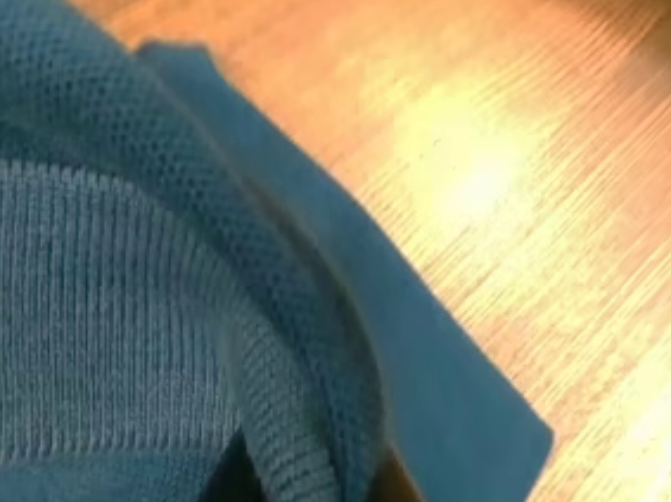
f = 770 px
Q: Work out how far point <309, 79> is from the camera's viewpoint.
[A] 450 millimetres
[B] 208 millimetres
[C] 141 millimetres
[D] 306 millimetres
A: D
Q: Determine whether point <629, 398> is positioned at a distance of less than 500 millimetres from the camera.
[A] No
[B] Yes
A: B
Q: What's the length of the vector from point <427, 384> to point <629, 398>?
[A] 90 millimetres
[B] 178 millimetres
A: A
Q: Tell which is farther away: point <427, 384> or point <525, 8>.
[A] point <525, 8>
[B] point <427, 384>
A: A
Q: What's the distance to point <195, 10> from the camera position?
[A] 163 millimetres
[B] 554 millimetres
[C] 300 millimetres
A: C
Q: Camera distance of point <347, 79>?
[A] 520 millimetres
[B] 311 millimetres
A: B
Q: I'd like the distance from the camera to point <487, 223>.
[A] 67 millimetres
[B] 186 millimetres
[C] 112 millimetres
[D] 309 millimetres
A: D
